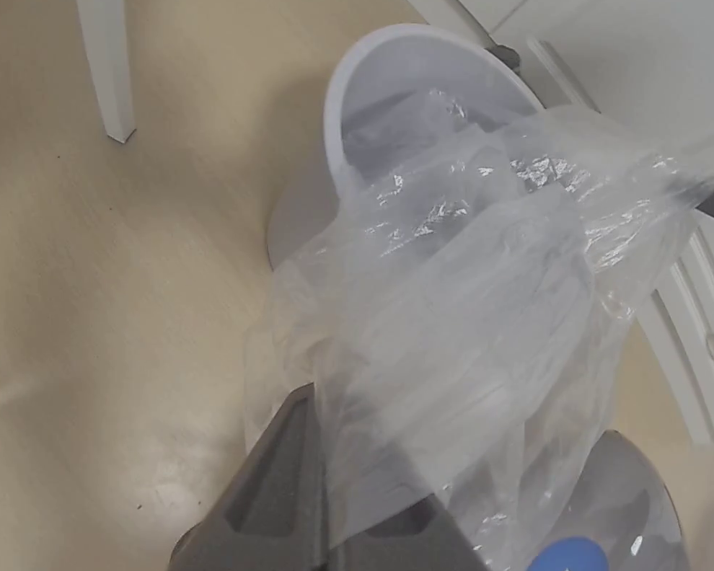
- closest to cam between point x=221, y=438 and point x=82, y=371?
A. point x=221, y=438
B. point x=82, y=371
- B
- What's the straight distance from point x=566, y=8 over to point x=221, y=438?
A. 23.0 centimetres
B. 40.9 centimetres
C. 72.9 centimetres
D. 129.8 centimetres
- C
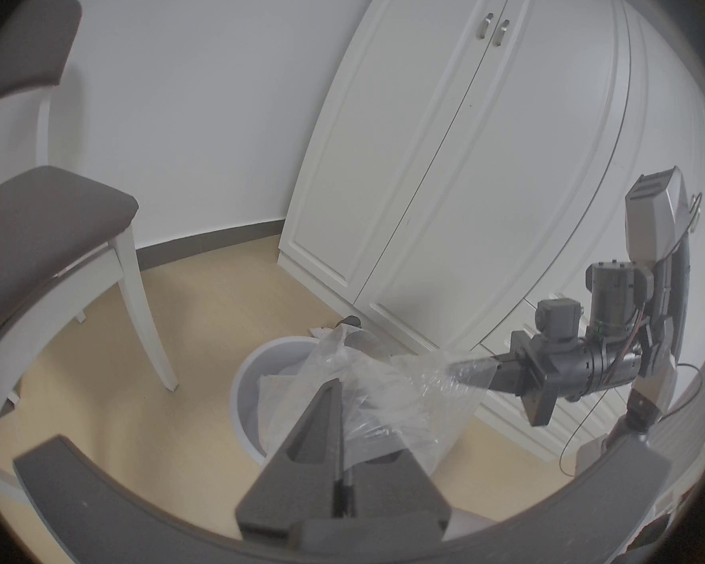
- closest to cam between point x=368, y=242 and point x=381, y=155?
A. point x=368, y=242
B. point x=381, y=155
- B
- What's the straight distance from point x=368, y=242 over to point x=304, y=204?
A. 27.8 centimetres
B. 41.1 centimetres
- A
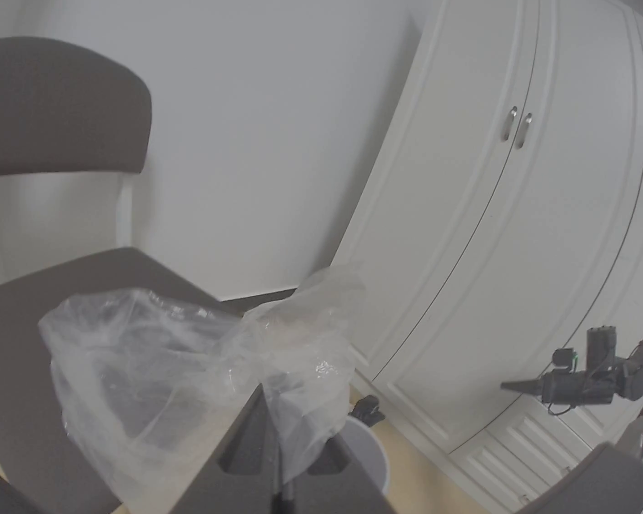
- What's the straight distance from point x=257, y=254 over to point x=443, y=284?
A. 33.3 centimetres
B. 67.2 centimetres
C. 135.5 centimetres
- B
